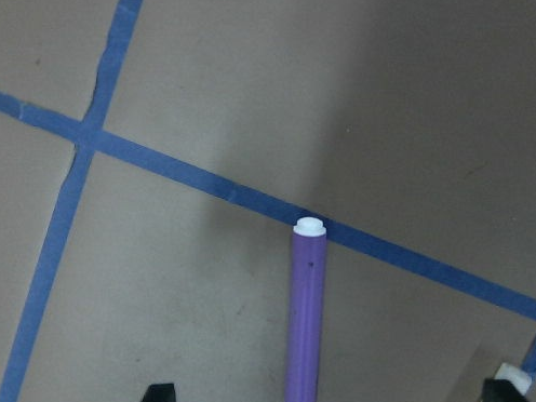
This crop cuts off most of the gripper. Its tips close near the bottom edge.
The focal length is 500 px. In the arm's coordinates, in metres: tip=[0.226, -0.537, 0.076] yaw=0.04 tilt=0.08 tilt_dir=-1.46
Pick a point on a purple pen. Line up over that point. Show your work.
Purple pen: pixel (309, 242)
Where the gripper would land: (313, 304)
Gap right in the picture ≈ -0.001 m
Gap up in the picture ≈ 0.031 m
Picture right, in the arm's axes = (cos(yaw), sin(yaw)) = (cos(0.04), sin(0.04)) = (0.999, 0.040)
Picture up, in the arm's axes = (-sin(yaw), cos(yaw)) = (-0.040, 0.999)
Move = gap right · picture right + gap up · picture up = -0.001 · (0.999, 0.040) + 0.031 · (-0.040, 0.999) = (-0.002, 0.031) m
New position = tip + move = (0.226, -0.537) + (-0.002, 0.031) = (0.224, -0.506) m
Distance to move = √((-0.002)² + 0.031²) = 0.031 m
Lined up to begin with (within 0.02 m)? 0.031 ≥ 0.02, so no
